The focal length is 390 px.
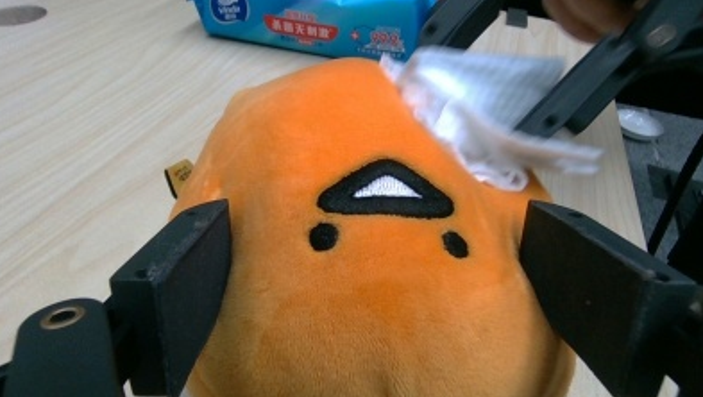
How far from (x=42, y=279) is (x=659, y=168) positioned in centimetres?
163.5

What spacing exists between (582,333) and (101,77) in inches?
12.97

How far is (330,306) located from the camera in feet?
0.250

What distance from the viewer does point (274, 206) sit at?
87 mm

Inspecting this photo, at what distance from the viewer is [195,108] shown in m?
0.261

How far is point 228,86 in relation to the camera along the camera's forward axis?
0.283 m

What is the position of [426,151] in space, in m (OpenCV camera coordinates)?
(0.018, -0.012, 0.095)

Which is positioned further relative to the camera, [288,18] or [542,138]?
[288,18]

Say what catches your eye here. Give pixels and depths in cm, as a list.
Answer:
- plush (365, 278): 7.8 cm

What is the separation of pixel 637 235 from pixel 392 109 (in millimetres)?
182

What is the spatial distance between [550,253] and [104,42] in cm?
37.5

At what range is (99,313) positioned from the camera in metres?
0.057

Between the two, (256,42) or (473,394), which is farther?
(256,42)

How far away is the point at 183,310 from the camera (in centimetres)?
6.7

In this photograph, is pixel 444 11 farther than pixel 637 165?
No

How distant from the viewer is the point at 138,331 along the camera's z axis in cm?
6.0

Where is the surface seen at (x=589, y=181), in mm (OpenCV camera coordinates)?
(143, -10, 236)

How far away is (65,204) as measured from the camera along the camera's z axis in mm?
194
